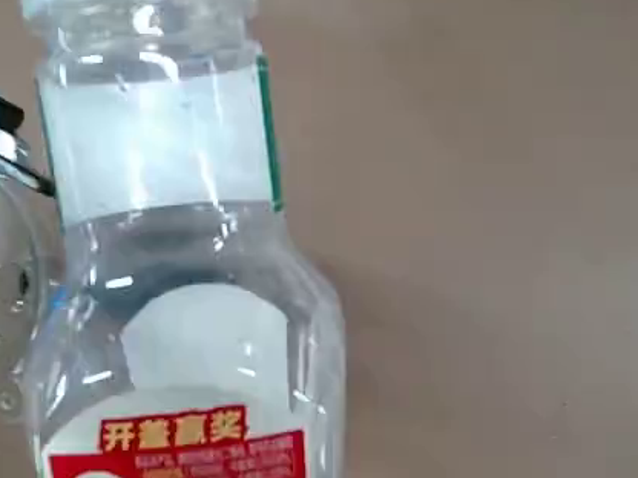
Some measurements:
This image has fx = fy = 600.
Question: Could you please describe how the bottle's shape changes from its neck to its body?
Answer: It widens below the neck.

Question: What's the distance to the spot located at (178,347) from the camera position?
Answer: 3.6 inches

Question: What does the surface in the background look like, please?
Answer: A plain, brownish surface.

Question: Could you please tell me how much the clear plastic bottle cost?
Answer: I'm sorry, but the photo doesn't show what the bottle cost.

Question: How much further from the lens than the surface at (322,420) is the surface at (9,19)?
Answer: 21.2 inches

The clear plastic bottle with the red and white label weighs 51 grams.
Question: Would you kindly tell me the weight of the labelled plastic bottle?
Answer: 51 grams.

